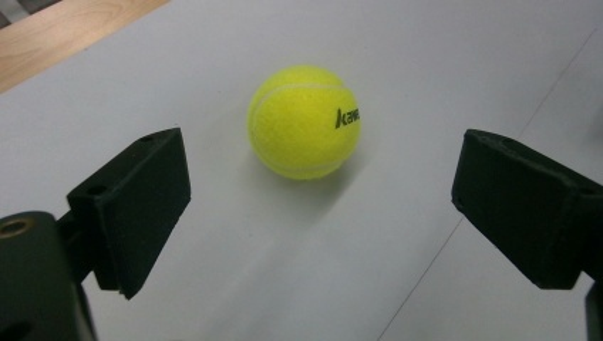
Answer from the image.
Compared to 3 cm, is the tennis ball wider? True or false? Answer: True.
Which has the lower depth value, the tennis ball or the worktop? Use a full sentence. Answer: In the depth comparison of the tennis ball and the worktop, the closer one is the tennis ball.
